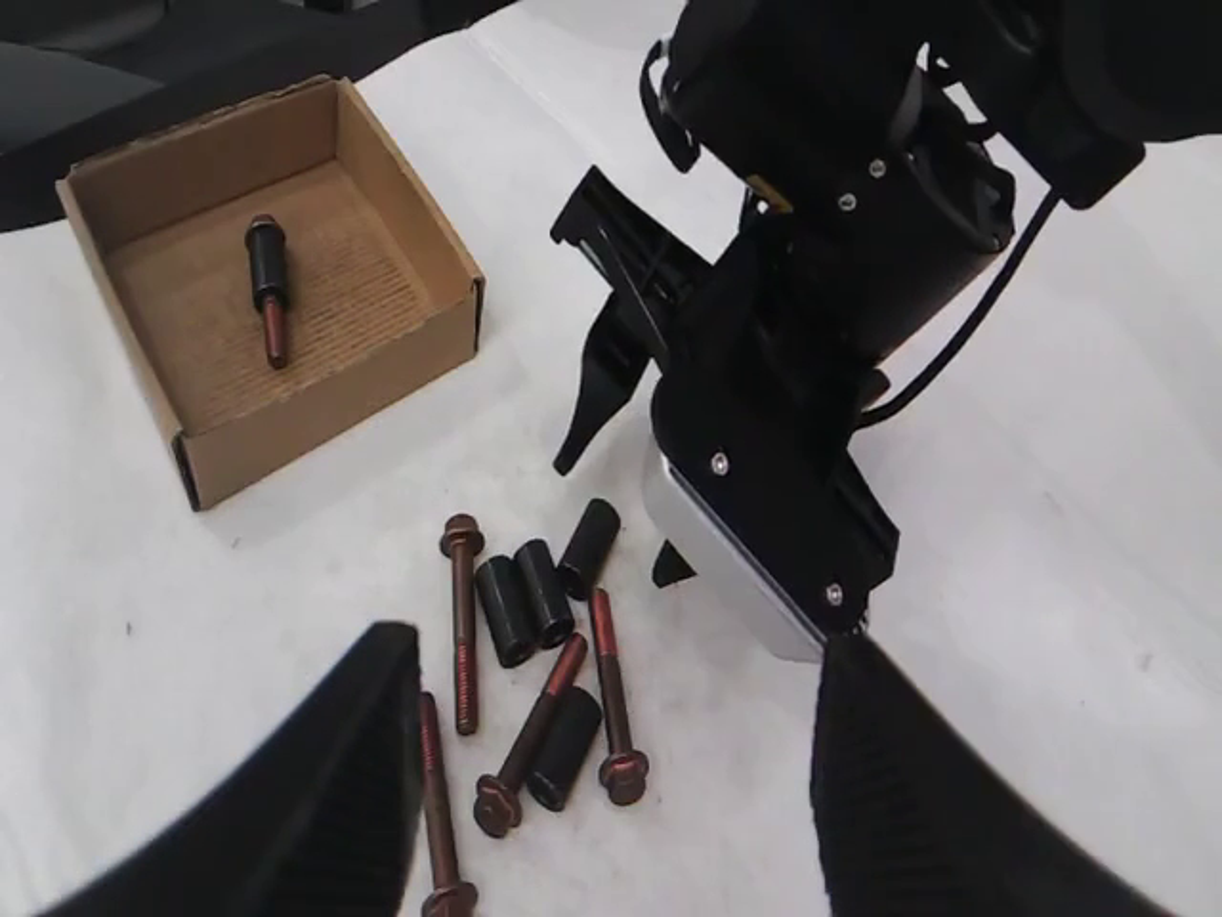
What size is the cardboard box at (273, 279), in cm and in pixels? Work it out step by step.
Actual span ≈ 12.5 cm
Edges: (124, 344), (438, 209)
Apparent span = √((438 - 124)² + (344 - 209)²) = 342 px
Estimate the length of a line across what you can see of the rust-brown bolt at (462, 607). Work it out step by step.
Actual span ≈ 7.8 cm
Edges: (462, 514), (462, 734)
Apparent span = 734 - 514 = 220 px
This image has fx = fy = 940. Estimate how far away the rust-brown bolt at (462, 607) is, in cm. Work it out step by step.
Depth = focal length · actual span / apparent span = 940 · 7.8 / 220 = 33.3 cm
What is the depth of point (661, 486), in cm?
23.5
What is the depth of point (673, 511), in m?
0.24
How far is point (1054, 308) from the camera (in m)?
0.44
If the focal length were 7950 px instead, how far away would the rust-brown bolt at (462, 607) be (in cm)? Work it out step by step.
Depth = focal length · actual span / apparent span = 7950 · 7.8 / 220 = 281.9 cm
